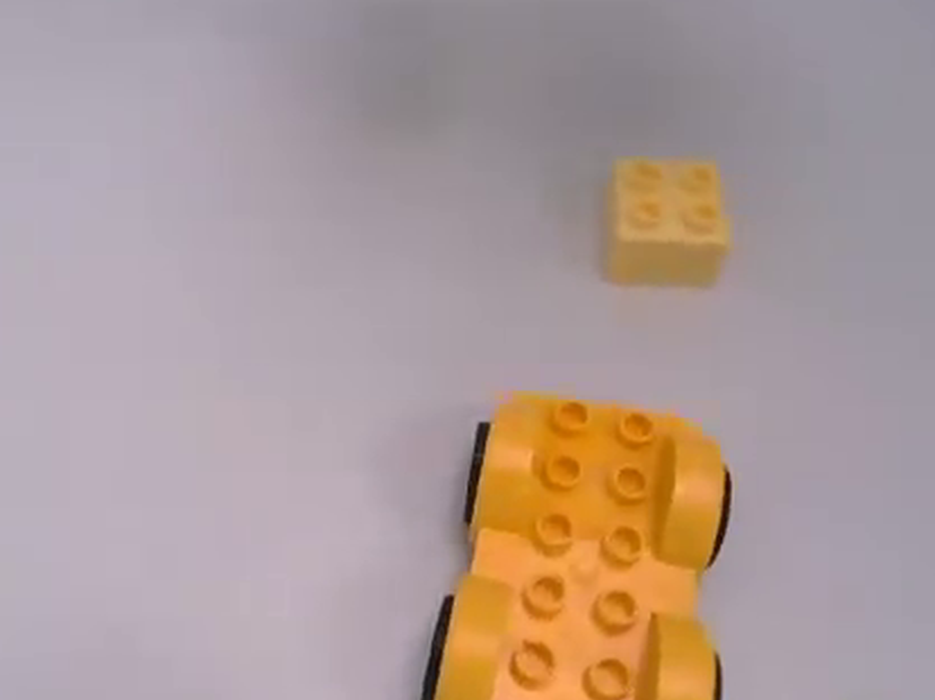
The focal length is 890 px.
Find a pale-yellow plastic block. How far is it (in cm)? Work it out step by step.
Location: (667, 226)
Opposite edges: (606, 222), (728, 222)
Size in the image = 728 - 606 = 122 px
True size ≈ 3.5 cm
Depth = focal length * true size / size in the image = 890 * 3.5 / 122 = 25.5 cm
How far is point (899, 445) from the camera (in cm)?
24.1
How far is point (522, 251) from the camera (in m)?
0.281
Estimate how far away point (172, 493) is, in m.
0.239
